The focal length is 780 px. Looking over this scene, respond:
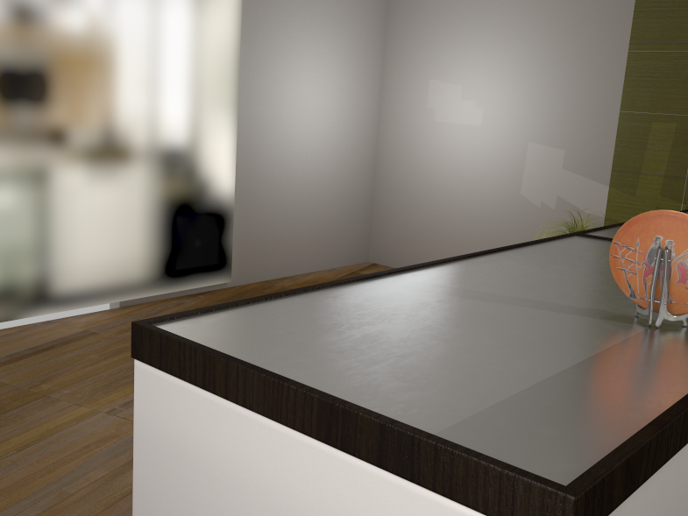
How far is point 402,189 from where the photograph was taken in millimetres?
6860

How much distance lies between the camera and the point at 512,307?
1340 mm

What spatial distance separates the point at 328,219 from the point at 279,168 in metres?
0.77

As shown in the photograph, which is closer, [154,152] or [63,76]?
[63,76]

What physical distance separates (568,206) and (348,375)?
525 centimetres

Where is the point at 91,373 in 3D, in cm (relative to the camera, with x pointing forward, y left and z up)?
(396, 130, -59)

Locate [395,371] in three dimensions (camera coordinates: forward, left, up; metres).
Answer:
(0.98, -0.07, -0.14)

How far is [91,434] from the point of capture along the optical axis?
3.27 m

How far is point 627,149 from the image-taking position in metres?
5.57

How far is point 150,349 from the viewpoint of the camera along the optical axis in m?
1.07

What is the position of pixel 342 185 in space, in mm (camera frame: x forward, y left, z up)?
(6713, 16, 627)

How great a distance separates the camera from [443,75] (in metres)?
6.47

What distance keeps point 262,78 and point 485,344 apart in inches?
195

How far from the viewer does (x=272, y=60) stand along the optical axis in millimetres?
5821

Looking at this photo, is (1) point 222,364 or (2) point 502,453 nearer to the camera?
(2) point 502,453

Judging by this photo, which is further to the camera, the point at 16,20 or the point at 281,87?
the point at 281,87

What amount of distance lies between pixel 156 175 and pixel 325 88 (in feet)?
5.89

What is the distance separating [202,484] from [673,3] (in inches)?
207

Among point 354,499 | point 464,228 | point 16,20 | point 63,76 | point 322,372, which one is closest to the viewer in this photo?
point 354,499

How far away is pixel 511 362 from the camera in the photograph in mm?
1051

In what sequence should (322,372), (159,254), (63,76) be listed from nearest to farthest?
1. (322,372)
2. (63,76)
3. (159,254)

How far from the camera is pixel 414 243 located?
6.85 metres

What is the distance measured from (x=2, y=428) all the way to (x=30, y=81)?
210cm
